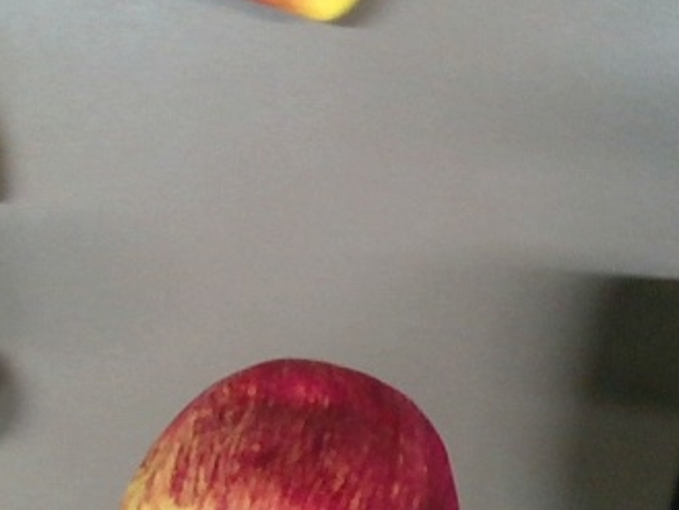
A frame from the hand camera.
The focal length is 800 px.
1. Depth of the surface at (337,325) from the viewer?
39.6 centimetres
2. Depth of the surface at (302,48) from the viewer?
36.3 centimetres
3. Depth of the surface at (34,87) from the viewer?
37.4 centimetres
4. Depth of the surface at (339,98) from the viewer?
36.8 centimetres
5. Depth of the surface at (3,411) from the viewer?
41.8 centimetres
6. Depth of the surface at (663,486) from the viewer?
41.1 centimetres
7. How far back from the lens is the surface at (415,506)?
13.8 centimetres
